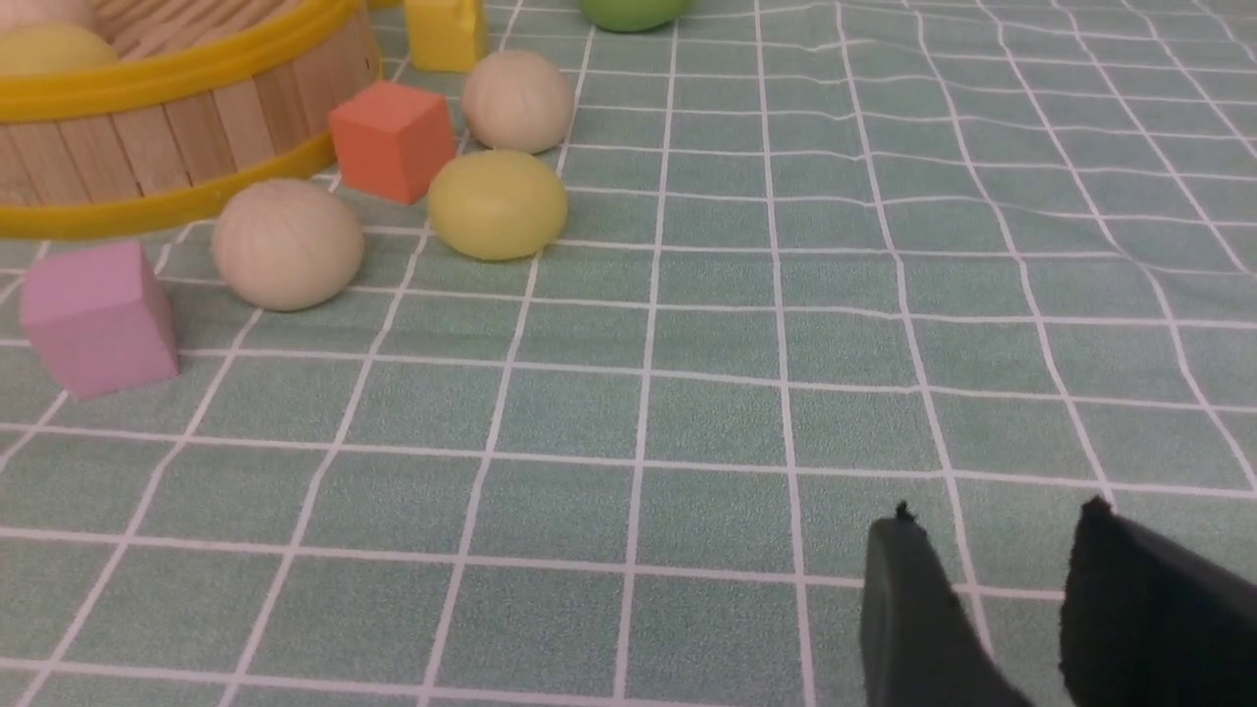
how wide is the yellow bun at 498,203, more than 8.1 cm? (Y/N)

N.

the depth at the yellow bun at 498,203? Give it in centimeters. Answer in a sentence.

The camera is separated from the yellow bun at 498,203 by 34.1 cm.

